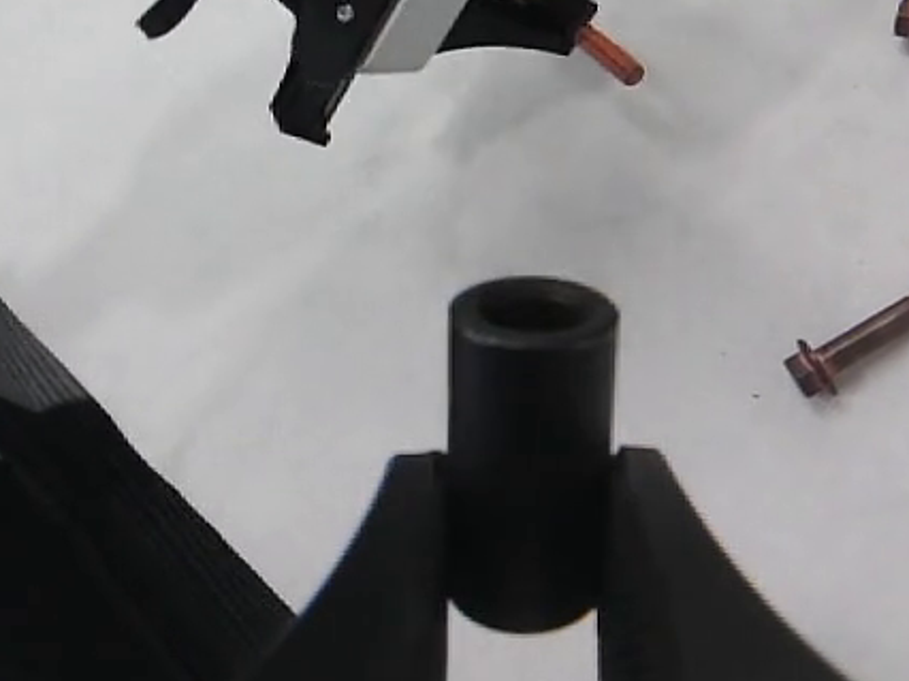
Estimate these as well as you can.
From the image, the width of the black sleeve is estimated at 0.7 in.
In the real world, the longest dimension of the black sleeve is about 1.5 in.
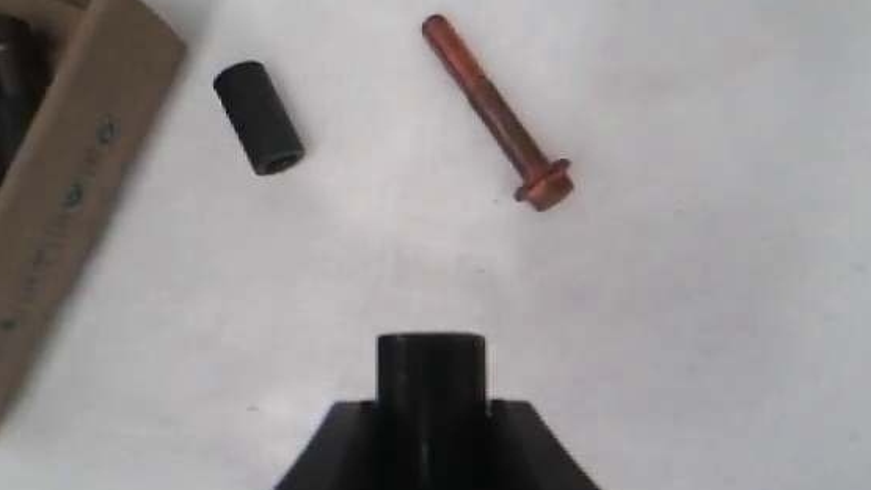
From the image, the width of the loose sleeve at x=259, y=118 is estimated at 0.8 in.
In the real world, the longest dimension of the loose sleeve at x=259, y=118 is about 1.5 in.
